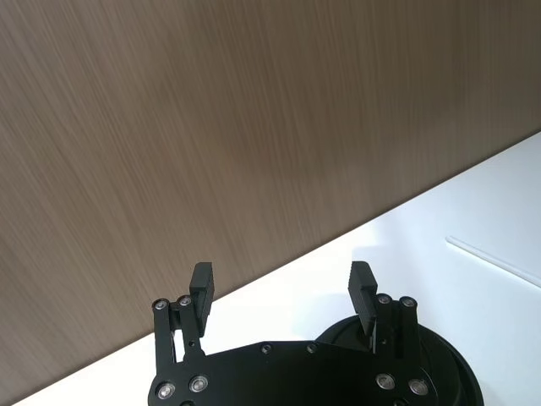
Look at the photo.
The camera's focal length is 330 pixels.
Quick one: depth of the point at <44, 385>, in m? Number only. 0.362
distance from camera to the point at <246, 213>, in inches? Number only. 15.9
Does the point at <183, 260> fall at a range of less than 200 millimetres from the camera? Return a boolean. False
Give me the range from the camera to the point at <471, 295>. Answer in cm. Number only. 32.1
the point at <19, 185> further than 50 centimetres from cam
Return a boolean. False
